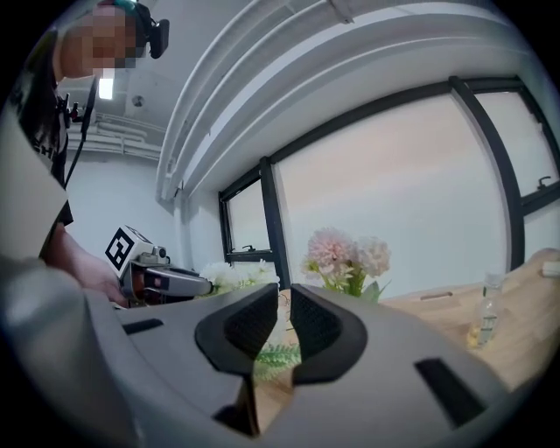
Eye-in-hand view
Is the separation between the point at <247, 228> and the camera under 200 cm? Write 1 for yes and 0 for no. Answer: 1
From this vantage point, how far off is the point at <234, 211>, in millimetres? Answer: Estimated at 1614 mm.
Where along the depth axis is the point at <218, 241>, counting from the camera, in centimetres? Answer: 163.7 cm.
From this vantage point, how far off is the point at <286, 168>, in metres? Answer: 1.118 m, roughly.
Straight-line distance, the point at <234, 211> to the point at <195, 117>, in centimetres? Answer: 178.4 cm
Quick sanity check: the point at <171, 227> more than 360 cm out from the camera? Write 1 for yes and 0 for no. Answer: 0
